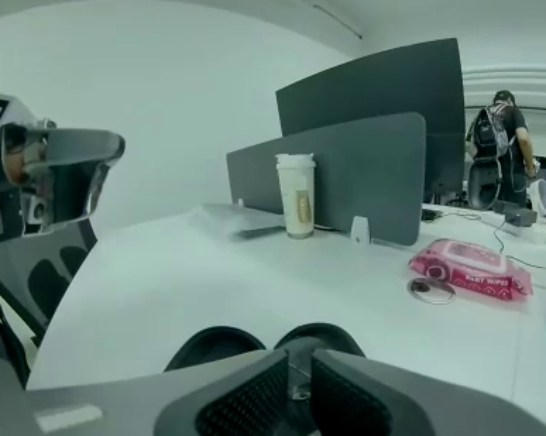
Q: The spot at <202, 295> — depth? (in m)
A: It's about 0.295 meters away.
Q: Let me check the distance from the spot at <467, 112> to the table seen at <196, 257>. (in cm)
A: approx 337.8 centimeters
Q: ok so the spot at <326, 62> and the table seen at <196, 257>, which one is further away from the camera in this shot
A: the spot at <326, 62>
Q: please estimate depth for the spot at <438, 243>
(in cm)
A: Approximately 28.6 centimeters.
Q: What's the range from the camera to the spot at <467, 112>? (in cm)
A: Somewhere near 197.9 centimeters.
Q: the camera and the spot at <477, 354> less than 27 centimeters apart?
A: Yes
